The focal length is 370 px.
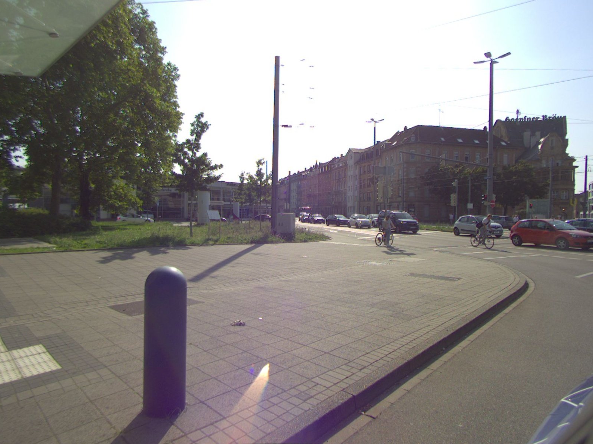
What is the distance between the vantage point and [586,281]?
927cm

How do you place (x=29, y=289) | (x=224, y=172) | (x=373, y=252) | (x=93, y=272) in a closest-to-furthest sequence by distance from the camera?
(x=29, y=289), (x=93, y=272), (x=373, y=252), (x=224, y=172)

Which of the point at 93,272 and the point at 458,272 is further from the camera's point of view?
the point at 458,272

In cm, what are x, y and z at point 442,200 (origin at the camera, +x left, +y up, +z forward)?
(-2932, 411, 7561)

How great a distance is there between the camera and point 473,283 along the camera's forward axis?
26.5ft

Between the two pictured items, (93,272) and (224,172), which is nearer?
(93,272)

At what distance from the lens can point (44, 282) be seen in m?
7.03

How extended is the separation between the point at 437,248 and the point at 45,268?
16.3 m

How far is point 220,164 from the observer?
17.6 metres

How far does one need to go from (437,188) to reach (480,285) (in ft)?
207

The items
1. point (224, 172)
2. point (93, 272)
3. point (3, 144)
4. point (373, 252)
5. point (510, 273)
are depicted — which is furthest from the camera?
point (3, 144)

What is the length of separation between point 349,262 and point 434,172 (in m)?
59.2

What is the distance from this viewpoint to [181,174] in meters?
16.7

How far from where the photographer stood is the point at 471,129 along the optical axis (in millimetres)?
80800

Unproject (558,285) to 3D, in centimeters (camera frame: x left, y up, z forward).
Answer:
(-578, -136, 847)

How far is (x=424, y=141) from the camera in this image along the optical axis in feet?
241

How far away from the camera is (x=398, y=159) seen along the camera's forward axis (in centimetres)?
7805

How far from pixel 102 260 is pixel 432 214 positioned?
72.7 meters

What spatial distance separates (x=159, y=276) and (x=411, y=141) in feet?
239

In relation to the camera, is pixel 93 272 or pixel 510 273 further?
pixel 510 273

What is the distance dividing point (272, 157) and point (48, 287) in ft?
51.7

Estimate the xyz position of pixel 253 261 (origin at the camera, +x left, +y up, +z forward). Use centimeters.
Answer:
(128, -113, 1084)

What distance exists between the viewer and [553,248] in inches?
728
